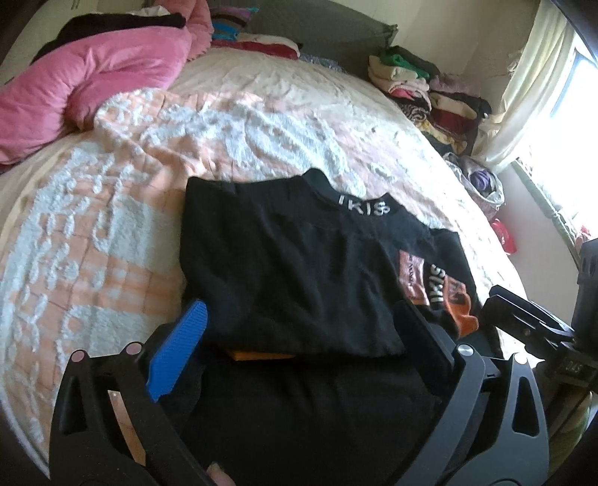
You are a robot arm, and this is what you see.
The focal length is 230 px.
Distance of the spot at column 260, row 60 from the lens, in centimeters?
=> 91.9 centimeters
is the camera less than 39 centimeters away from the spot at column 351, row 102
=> no
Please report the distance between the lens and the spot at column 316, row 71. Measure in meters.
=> 1.056 meters
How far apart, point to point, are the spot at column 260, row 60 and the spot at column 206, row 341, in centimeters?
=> 127.0 centimeters
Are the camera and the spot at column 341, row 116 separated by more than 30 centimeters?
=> yes
